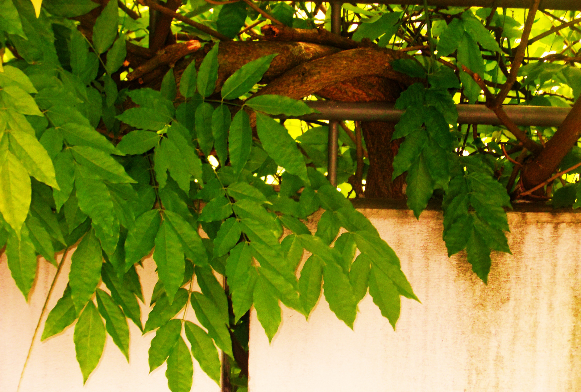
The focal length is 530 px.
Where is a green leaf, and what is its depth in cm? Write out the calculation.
Pixel: (169, 259)
Edge pixels: (165, 221), (172, 301)
Apparent size = √((172 - 165)² + (301 - 221)²) = 80 px
Real size ≈ 6.7 cm
Depth = focal length × real size / apparent size = 530 × 6.7 / 80 = 44.4 cm
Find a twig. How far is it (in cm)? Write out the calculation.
Pixel: (42, 315)
Edge pixels: (16, 391), (67, 248)
Apparent size = √((67 - 16)² + (391 - 248)²) = 152 px
Real size ≈ 14.0 cm
Depth = focal length × real size / apparent size = 530 × 14.0 / 152 = 48.8 cm
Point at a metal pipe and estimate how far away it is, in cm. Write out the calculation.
Pixel: (463, 112)
Edge pixels: (300, 117), (565, 114)
Apparent size = √((565 - 300)² + (117 - 114)²) = 265 px
Real size ≈ 29.2 cm
Depth = focal length × real size / apparent size = 530 × 29.2 / 265 = 58.4 cm
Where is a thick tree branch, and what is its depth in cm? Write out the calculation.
Pixel: (310, 37)
Edge pixels: (260, 29), (376, 45)
Apparent size = √((376 - 260)² + (45 - 29)²) = 117 px
Real size ≈ 12.6 cm
Depth = focal length × real size / apparent size = 530 × 12.6 / 117 = 57.1 cm
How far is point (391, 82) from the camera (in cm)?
60.8
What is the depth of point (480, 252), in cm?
54.8
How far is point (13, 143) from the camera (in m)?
0.361
